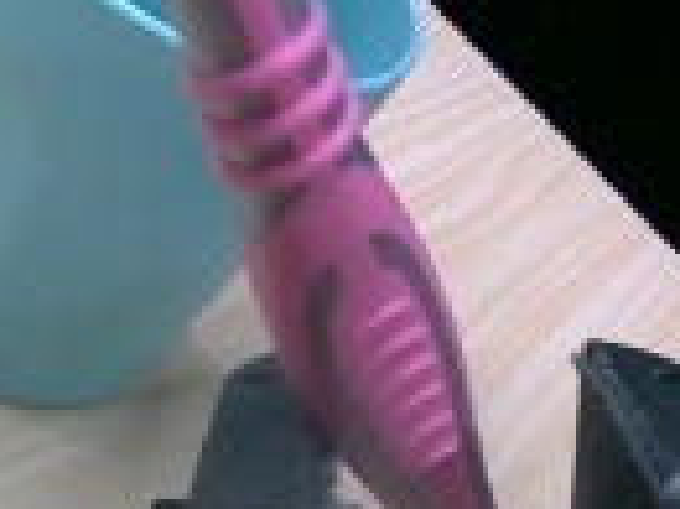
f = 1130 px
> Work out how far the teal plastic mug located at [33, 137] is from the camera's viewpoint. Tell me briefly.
Maybe 0.184 metres.
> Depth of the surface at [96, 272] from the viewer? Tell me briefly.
About 0.205 metres from the camera.
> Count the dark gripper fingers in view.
Two
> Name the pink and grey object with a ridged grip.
A toothbrush
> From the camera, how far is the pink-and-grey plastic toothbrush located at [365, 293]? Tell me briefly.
Close to 0.079 metres.
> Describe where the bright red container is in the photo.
The container is not red but light blue, and it is on the left side of the photo.
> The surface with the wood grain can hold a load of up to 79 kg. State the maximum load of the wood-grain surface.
79 kg
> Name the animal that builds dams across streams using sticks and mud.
The beaver builds dams across streams using sticks and mud.
